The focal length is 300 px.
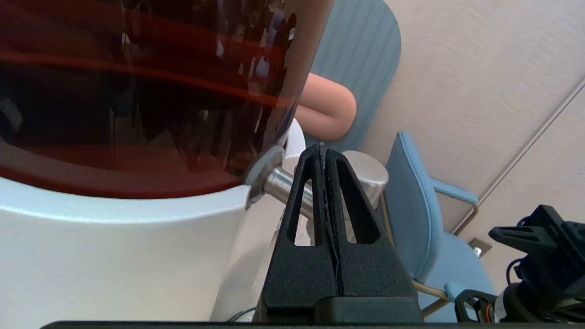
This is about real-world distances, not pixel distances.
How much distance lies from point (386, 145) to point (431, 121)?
0.188m

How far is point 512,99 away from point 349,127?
562 mm

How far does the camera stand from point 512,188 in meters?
1.184

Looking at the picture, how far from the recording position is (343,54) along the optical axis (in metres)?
1.011

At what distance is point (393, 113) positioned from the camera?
3.687 feet

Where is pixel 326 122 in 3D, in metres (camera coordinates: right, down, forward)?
(0.118, -0.168, 1.098)

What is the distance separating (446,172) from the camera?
3.952 ft

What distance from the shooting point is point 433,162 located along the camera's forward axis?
3.918 feet

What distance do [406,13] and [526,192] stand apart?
85.7 centimetres

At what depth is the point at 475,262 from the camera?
3.903 feet

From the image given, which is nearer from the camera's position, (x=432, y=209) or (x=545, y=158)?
(x=432, y=209)

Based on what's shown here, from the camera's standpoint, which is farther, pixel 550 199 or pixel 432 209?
pixel 550 199

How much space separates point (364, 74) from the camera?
1.033 meters

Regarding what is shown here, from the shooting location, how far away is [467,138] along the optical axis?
1118 millimetres

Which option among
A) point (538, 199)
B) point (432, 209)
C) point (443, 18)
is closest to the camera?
point (432, 209)

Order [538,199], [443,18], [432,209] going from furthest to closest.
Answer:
[538,199] > [443,18] > [432,209]

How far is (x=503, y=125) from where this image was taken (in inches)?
42.21

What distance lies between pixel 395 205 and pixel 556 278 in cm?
48.0

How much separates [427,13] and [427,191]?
606 mm

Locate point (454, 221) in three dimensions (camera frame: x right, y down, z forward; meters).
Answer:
(0.697, 0.236, 1.290)

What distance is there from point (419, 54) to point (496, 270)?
1.094 meters

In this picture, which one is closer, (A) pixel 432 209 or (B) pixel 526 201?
(A) pixel 432 209

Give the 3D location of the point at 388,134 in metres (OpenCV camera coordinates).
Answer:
(0.372, -0.133, 1.169)
